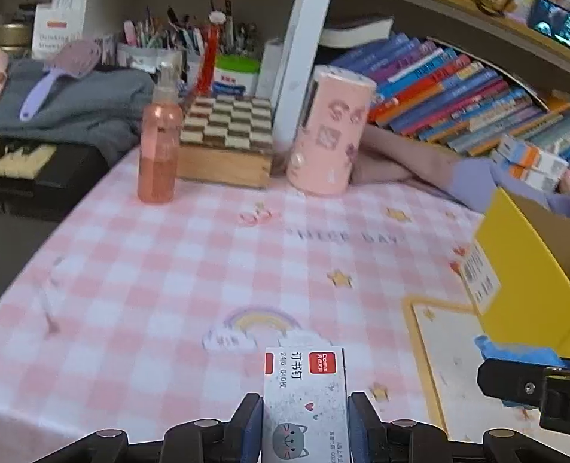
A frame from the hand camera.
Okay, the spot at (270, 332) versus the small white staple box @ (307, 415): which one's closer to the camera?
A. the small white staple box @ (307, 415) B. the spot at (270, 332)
A

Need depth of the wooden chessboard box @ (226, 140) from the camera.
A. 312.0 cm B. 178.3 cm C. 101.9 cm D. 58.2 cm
D

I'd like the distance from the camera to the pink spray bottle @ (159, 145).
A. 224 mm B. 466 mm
B

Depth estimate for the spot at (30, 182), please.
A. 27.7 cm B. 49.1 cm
B

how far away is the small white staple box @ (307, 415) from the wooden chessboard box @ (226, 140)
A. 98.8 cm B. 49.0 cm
B

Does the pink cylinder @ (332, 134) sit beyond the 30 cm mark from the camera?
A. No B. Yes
B

